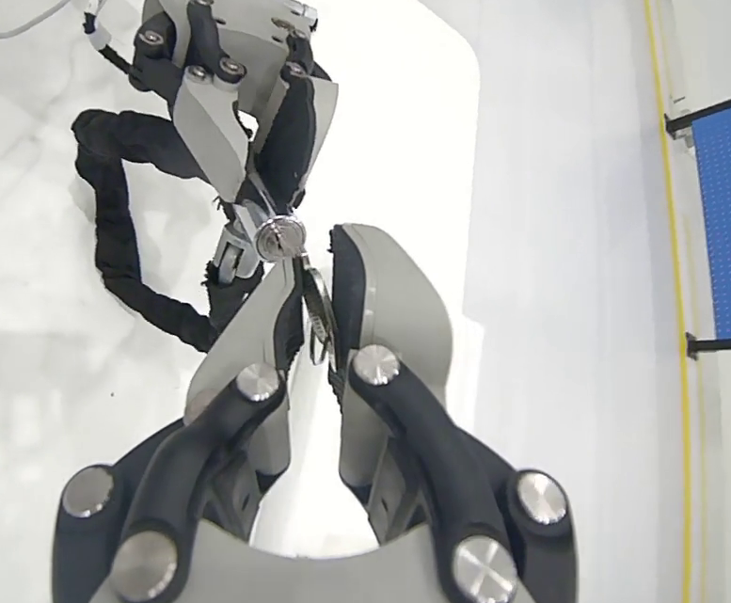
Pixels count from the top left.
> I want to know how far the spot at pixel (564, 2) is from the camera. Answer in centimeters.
Approximately 220.8cm.
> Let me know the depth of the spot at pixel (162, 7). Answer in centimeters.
Approximately 16.7cm.
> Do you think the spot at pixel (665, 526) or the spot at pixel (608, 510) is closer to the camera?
The spot at pixel (608, 510).
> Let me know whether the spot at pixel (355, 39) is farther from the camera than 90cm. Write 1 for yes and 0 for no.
0
